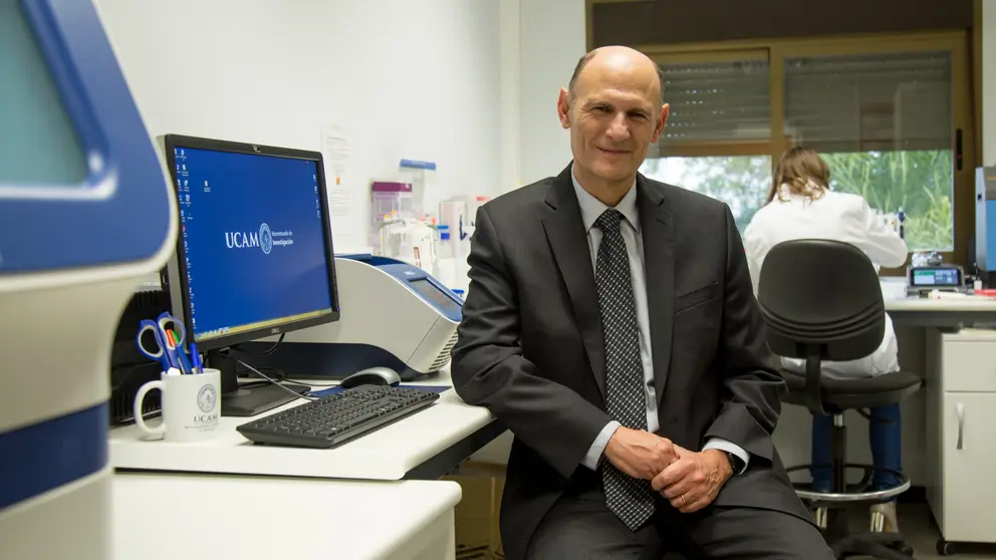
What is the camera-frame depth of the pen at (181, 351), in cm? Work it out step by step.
Opposite edges: (170, 328), (191, 374)
Physical size parallel to the image plane ≈ 7.4 cm
Apparent size = √((191 − 170)² + (374 − 328)²) = 51 px
Focal length ≈ 870 px
Depth = focal length × physical size ÷ apparent size = 870 × 7.4 ÷ 51 = 126.2 cm
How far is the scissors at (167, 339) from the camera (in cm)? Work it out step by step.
Opposite edges: (165, 312), (165, 371)
Physical size parallel to the image plane ≈ 8.8 cm
Apparent size = 371 − 312 = 59 px
Depth = focal length × physical size ÷ apparent size = 870 × 8.8 ÷ 59 = 129.8 cm
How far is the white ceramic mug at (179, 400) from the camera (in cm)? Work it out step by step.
Opposite edges: (133, 406), (220, 406)
Physical size parallel to the image plane ≈ 12.5 cm
Apparent size = 220 − 133 = 87 px
Depth = focal length × physical size ÷ apparent size = 870 × 12.5 ÷ 87 = 125.0 cm
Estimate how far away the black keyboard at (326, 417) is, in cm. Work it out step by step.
Opposite edges: (237, 430), (439, 397)
Physical size parallel to the image plane ≈ 30.8 cm
Apparent size = √((439 − 237)² + (430 − 397)²) = 205 px
Depth = focal length × physical size ÷ apparent size = 870 × 30.8 ÷ 205 = 130.7 cm
